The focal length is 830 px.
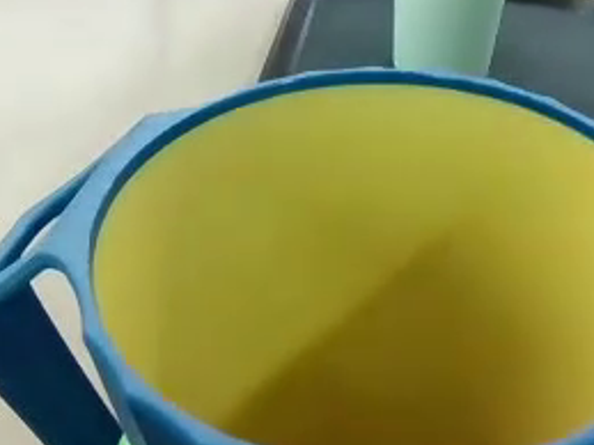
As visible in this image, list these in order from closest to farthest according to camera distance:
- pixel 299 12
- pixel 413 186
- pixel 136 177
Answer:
pixel 136 177 → pixel 413 186 → pixel 299 12

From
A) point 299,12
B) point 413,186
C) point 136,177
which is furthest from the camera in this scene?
point 299,12

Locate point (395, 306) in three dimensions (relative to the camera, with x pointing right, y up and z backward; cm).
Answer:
(1.8, -1.5, -14.7)

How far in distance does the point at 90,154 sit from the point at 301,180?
0.367 m

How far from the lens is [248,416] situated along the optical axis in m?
0.151

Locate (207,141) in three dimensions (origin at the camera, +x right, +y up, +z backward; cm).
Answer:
(-1.3, 1.2, -12.0)

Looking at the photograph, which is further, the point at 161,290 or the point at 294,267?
the point at 294,267

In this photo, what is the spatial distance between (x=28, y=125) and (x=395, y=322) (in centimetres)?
40.7

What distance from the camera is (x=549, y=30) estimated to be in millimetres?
613

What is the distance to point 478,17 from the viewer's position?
0.498 metres

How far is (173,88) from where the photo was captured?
0.537 metres

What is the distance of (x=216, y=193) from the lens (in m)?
0.126

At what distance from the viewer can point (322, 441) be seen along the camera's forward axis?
16.5 cm

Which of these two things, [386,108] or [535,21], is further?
[535,21]

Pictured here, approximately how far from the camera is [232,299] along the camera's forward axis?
13.7 cm

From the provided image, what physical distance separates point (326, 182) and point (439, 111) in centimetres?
2.2

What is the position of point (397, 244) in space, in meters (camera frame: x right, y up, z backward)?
(0.017, -0.004, -0.140)

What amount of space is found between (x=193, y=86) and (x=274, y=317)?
1.352ft

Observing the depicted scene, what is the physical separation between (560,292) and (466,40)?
1.340 ft

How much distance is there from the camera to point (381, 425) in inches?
6.43

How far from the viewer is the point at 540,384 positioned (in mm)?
134

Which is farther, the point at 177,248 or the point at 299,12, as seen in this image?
the point at 299,12

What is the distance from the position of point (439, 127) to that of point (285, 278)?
37mm
